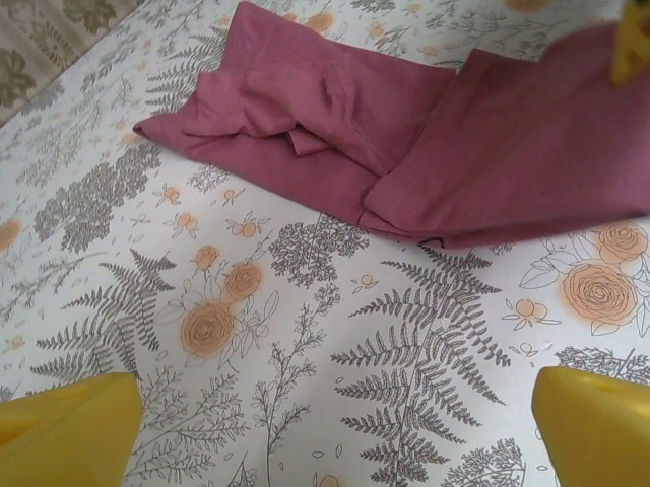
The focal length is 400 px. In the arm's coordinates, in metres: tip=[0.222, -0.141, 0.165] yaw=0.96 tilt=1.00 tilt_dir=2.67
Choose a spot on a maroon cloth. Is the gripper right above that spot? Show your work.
Maroon cloth: at (459, 142)
Spot straight below the gripper: (393, 437)
Offset right in the image ≈ 0.066 m
Offset up in the image ≈ 0.189 m
Image right, in the arm's axes = (cos(yaw), sin(yaw)) = (cos(0.96), sin(0.96)) = (0.574, 0.819)
Image up, in the arm's axes = (-sin(yaw), cos(yaw)) = (-0.819, 0.574)
Move = offset right · image right + offset up · image up = 0.066 · (0.574, 0.819) + 0.189 · (-0.819, 0.574) = (-0.117, 0.163) m
Target = tip + move = (0.222, -0.141) + (-0.117, 0.163) = (0.105, 0.022) m
Distance to move = √((-0.117)² + 0.163²) = 0.201 m
Lined up (within 0.02 m)? 0.201 ≥ 0.02, so no
